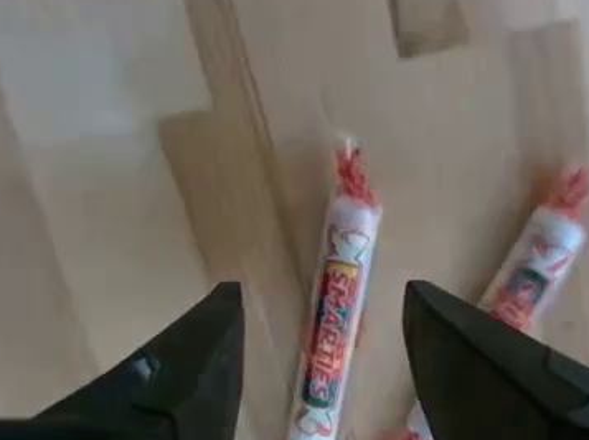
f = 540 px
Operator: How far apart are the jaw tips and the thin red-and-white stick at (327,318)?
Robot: 1.6 cm.
